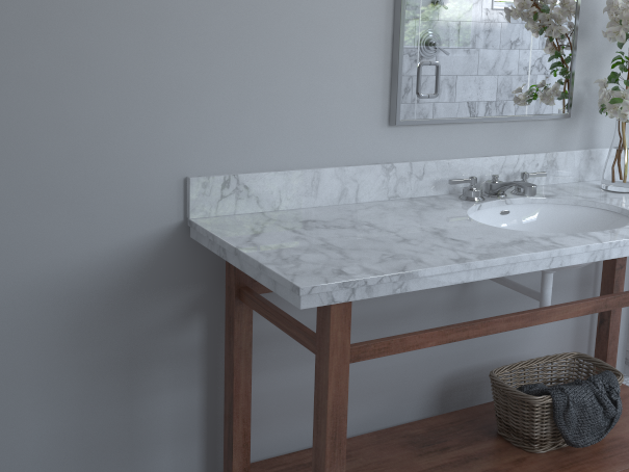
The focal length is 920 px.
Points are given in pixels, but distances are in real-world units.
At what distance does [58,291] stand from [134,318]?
21 centimetres

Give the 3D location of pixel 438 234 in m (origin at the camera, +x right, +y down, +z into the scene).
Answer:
(0.32, 0.00, 2.33)

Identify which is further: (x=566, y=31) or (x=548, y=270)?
(x=566, y=31)

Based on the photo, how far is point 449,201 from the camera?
2715 millimetres

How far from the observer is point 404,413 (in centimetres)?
295

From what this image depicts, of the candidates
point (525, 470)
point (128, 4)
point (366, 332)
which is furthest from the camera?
point (366, 332)

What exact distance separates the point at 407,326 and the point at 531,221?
51cm

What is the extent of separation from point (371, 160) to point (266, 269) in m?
0.75

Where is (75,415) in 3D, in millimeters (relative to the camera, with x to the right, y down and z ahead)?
(-600, 450, 2430)

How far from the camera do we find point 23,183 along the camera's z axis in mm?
2224

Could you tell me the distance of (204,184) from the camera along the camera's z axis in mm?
2416

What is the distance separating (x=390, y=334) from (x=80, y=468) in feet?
3.14

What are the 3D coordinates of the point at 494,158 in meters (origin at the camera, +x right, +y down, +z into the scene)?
(0.57, -0.24, 2.86)

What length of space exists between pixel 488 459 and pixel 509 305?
0.59 m

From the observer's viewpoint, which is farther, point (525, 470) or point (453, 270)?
point (525, 470)

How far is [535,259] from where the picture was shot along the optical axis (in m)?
2.20

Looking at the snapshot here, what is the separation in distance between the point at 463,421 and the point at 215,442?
79 cm

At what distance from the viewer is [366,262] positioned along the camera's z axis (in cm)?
208

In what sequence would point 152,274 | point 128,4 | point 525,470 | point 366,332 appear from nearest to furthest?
point 128,4 → point 152,274 → point 525,470 → point 366,332

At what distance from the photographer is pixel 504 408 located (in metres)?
2.75

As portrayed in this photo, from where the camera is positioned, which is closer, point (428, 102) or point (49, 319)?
point (49, 319)

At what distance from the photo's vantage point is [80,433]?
245 centimetres

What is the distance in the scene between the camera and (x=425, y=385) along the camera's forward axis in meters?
2.97
